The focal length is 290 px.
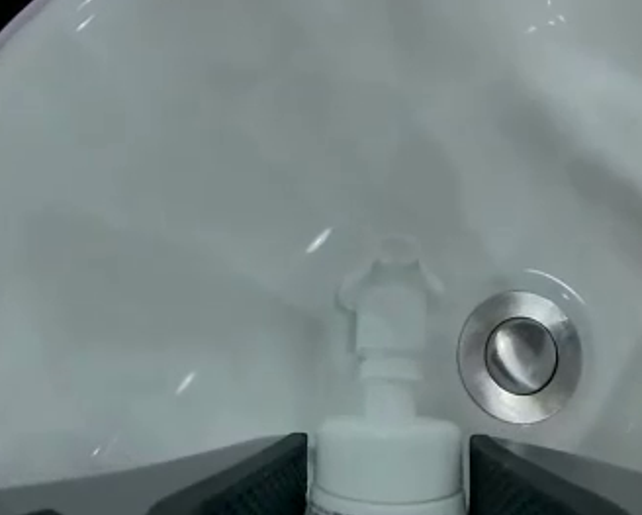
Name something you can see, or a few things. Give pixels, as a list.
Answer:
- white basin [249, 155]
- chrome drain [521, 355]

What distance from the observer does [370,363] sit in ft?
0.245

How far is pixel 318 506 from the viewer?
6.8 centimetres

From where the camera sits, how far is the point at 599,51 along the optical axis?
0.125 m

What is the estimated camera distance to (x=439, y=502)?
5.8 cm

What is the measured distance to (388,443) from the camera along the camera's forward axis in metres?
0.065

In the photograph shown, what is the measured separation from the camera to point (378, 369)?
0.074 m
